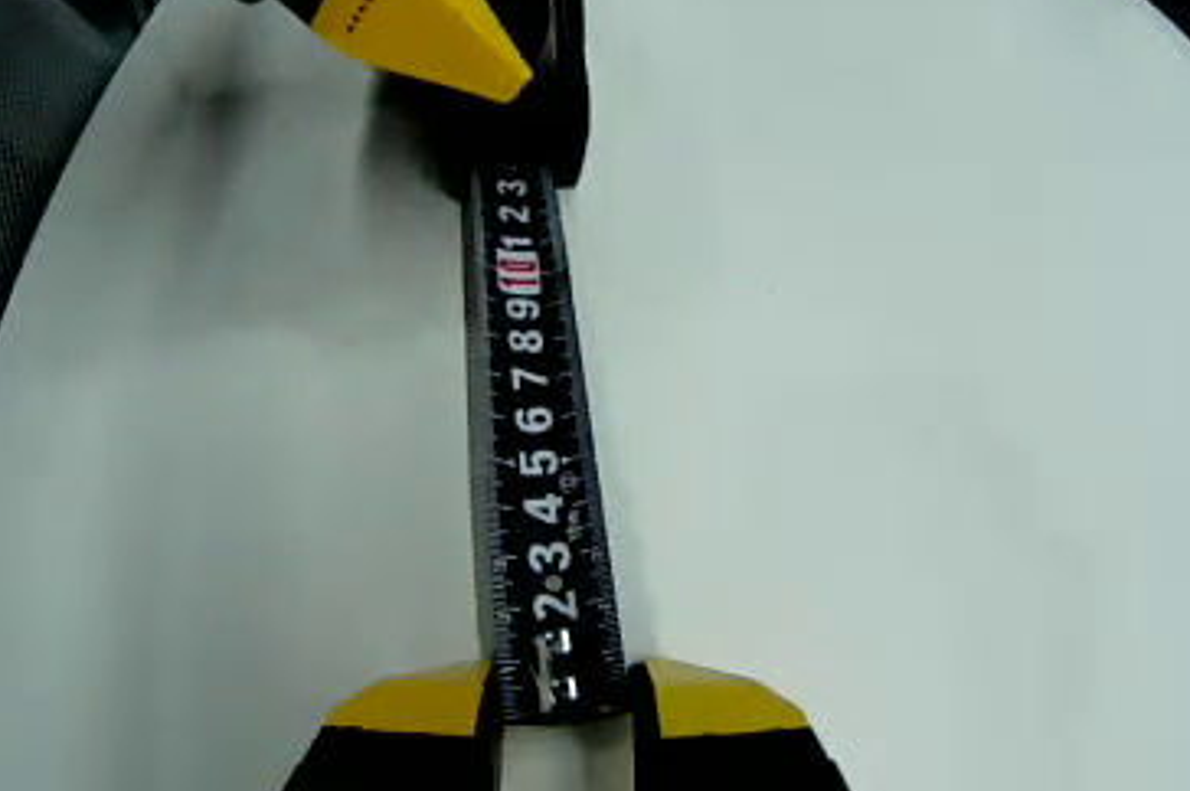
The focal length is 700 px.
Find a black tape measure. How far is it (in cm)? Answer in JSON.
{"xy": [544, 567], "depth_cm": 12.2}
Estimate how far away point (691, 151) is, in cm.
19.5
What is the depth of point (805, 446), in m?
0.14
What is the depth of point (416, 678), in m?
0.10
